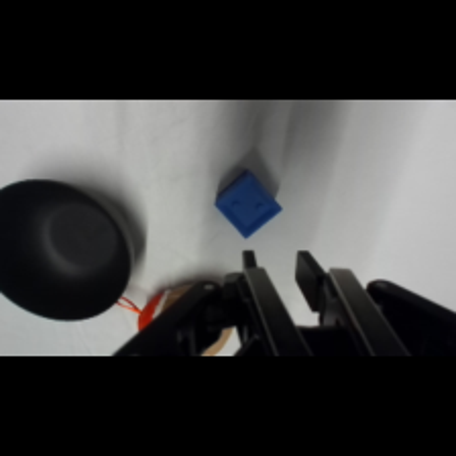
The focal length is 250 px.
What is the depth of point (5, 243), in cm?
30.3
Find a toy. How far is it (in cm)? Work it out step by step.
Position in the image: (245, 202)
Edges: (231, 186), (263, 223)
Size in pixels = √((263 - 231)² + (223 - 186)²) = 49 px
True size ≈ 5.5 cm
Depth = focal length × true size / size in pixels = 250 × 5.5 / 49 = 28.1 cm
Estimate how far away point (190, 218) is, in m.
0.333
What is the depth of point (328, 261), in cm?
35.4
